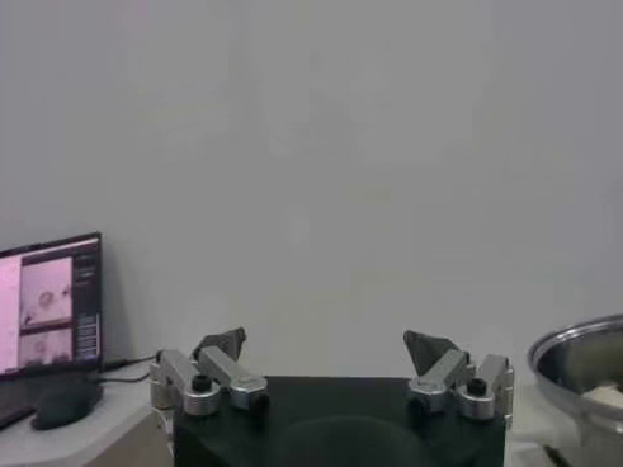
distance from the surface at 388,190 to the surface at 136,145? Roughly 0.475m.
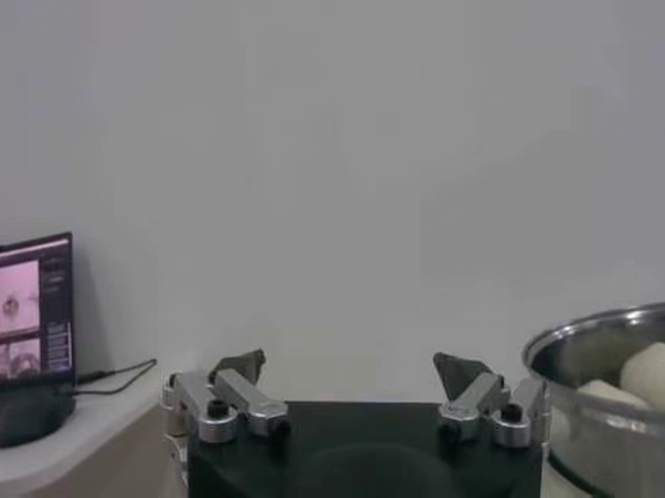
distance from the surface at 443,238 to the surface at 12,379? Roughly 0.719m.
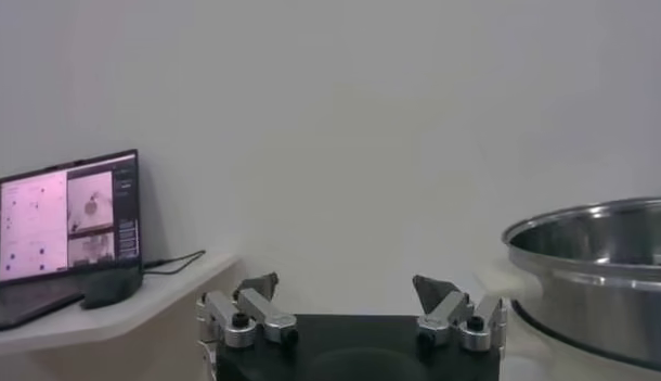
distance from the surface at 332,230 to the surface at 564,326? Roughly 0.461m.
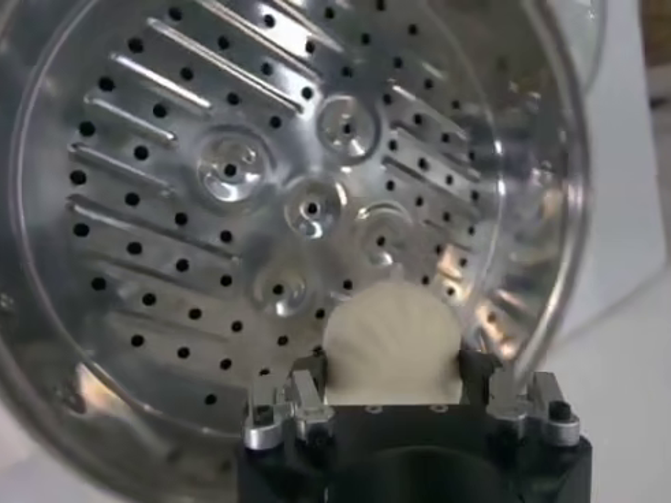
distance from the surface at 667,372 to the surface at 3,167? Roughly 0.611m.
